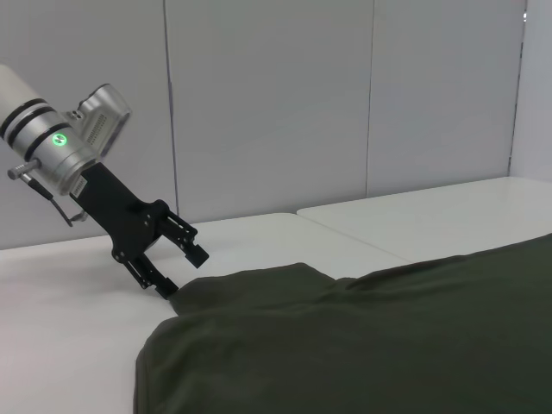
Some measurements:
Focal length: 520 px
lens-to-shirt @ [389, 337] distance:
18.7 inches
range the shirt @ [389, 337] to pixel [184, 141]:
19.9 inches
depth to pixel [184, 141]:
33.4 inches
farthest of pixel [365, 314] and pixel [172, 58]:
Pixel [172, 58]
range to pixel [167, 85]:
32.1 inches
